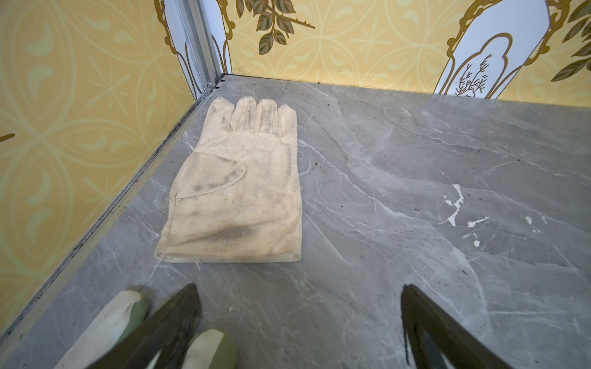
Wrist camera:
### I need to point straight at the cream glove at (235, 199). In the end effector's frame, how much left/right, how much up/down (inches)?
The gripper should go 2.6 in to the left and 1.2 in down.

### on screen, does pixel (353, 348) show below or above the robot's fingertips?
Pixel (353, 348) appears below the robot's fingertips in the shot.

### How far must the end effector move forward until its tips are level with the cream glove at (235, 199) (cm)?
About 12.7 cm.

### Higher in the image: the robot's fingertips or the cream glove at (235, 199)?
The cream glove at (235, 199) is higher in the image.

